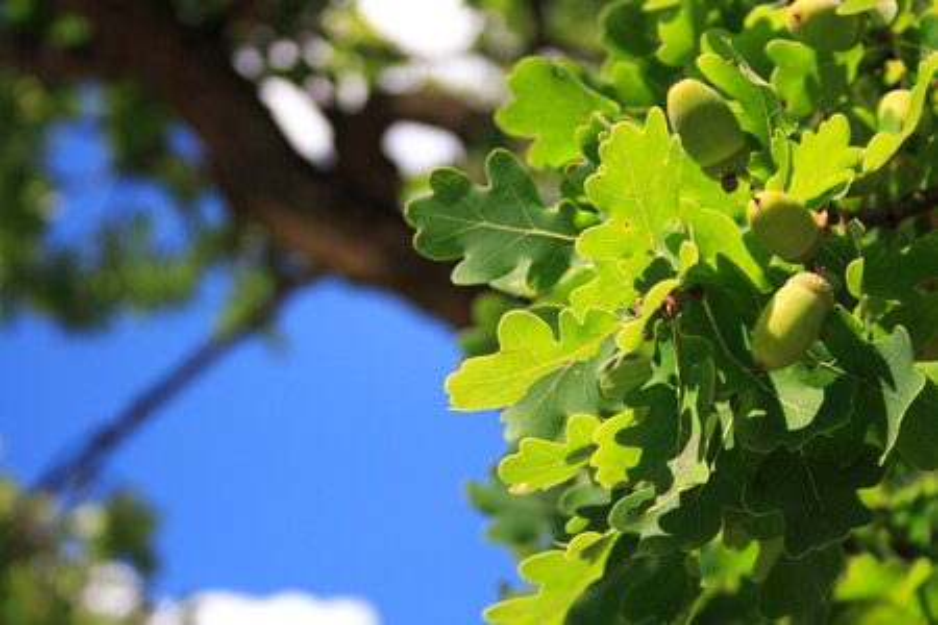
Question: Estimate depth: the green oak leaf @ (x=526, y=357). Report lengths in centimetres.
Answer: Looks like 47.8 centimetres.

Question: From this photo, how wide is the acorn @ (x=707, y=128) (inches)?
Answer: Approximately 0.5 inches.

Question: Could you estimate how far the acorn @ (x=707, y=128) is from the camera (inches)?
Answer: 18.9 inches.

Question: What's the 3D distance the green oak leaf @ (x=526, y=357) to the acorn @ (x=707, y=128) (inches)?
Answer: Around 2.7 inches, point to point.

